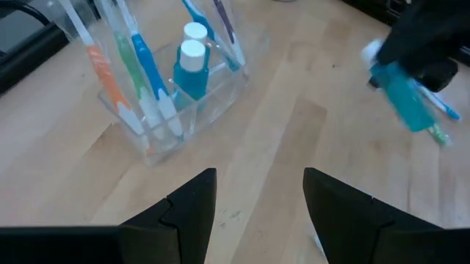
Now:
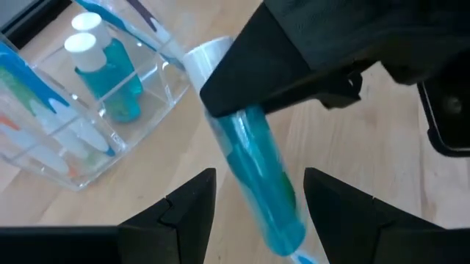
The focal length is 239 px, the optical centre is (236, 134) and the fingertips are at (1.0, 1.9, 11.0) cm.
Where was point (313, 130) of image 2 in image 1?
[337, 141]
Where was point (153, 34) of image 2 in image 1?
[230, 45]
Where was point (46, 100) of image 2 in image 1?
[156, 89]
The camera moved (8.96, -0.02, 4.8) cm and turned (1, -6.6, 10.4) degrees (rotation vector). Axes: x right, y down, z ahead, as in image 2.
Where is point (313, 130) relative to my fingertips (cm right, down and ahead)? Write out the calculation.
Same point in image 1: (337, 141)
Lens distortion: small
With the camera's turn undone = (337, 141) rotated by (-1, 6.6, -10.4) degrees = (371, 124)
Parallax in x = 371 − 313 = 58 px
Pixels from centre = 371 − 236 = 135 px
Depth = (focal length × move right − pixels from centre × move ahead) / parallax = (239 × 8.96 − 135 × 4.8) / 58 = (2141.44 − 648) / 58 = 1493.44 / 58 = 25.7 cm
Right of the camera = (x − centre x) × depth / focal length = (313 − 236) × 25.7 / 239 = 8.3 cm
Down from the camera = (y − centre y) × depth / focal length = (130 − 134) × 25.7 / 239 = -0.4 cm
From the fingertips = (right, down, depth) − fingertips = (8.3, -0.4, 25.7) − (1.0, 1.9, 11.0) = (7.3, -2.3, 14.7) cm
Between the fingers? no
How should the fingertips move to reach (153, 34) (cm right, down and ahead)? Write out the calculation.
Same point in image 1: (230, 45)
Lens distortion: small
With the camera's turn undone = (230, 45) rotated by (-1, 6.6, -10.4) degrees = (242, 50)
Parallax in x = 242 − 153 = 89 px
Pixels from centre = 242 − 236 = 6 px
Depth = (focal length × move right − pixels from centre × move ahead) / parallax = (239 × 8.96 − 6 × 4.8) / 89 = (2141.44 − 28.8) / 89 = 2112.64 / 89 = 23.7 cm
Right of the camera ≈ -8.3 cm
Down from the camera ≈ -10.1 cm
From the fingertips = (right, down, depth) − fingertips = (-8.3, -10.1, 23.7) − (1.0, 1.9, 11.0) = (-9.3, -12.0, 12.7) cm
Between the fingers? no
